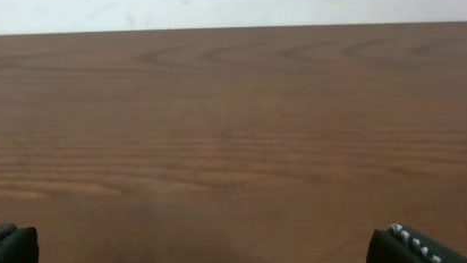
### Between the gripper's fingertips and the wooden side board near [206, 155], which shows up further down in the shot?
the gripper's fingertips

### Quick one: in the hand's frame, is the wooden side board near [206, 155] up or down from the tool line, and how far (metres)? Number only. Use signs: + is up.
-0.115

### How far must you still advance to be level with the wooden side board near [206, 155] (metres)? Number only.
0.227

